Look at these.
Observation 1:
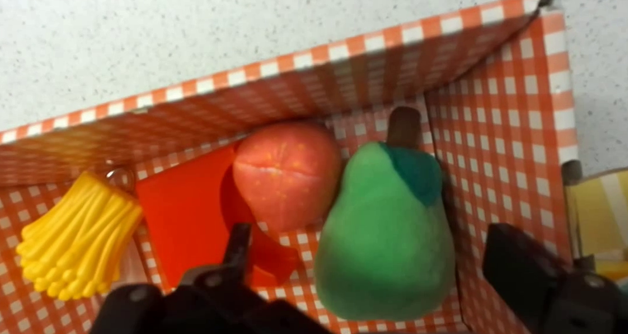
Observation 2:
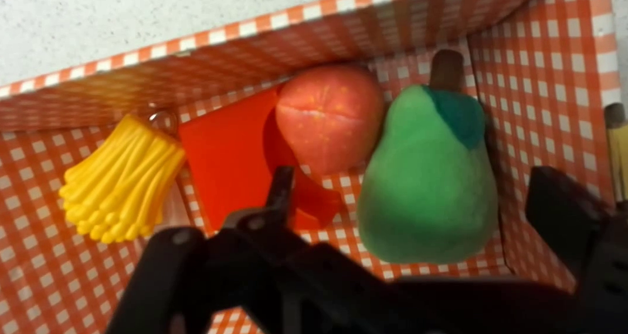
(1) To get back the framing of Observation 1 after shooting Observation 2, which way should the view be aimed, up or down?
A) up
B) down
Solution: A
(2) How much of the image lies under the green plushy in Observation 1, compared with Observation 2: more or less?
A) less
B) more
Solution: A
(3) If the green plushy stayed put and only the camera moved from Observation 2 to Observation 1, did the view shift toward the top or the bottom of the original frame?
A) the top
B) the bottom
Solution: A
